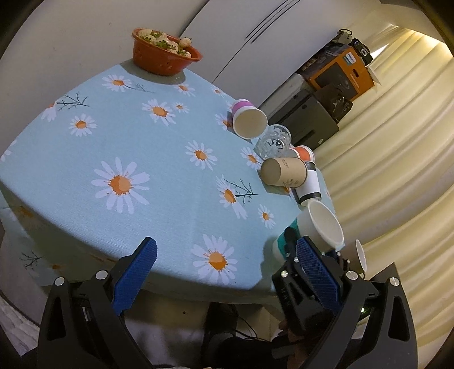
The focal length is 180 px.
Query: Would the brown paper cup near <289, 172> make it through a 0.95 inches-wide passage? Reply YES or NO.
Result: NO
Query: Checking: how far is the brown paper cup near <289, 172> from my camera right now?
Result: Roughly 12.4 inches
Query: Could you work out the distance between the pink cup near <249, 119> and the brown paper cup near <289, 172>?
Result: Roughly 5.4 inches
